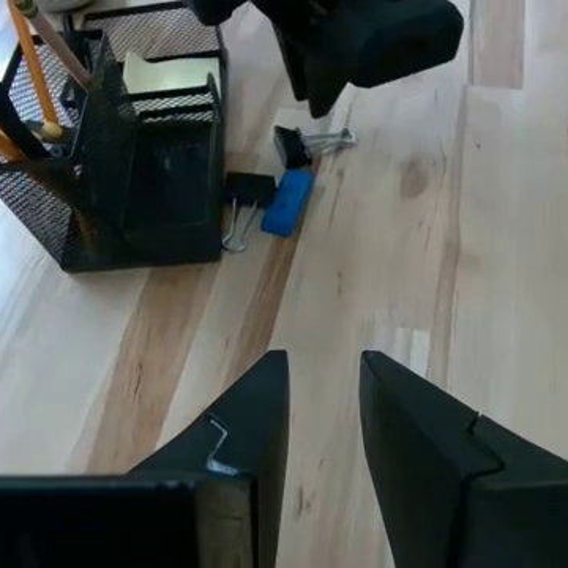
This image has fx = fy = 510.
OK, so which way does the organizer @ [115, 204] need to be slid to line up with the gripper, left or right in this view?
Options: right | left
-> right
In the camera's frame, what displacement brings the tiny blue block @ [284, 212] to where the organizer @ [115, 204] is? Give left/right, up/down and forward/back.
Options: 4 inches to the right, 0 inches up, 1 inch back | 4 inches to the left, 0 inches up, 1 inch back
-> 4 inches to the left, 0 inches up, 1 inch back
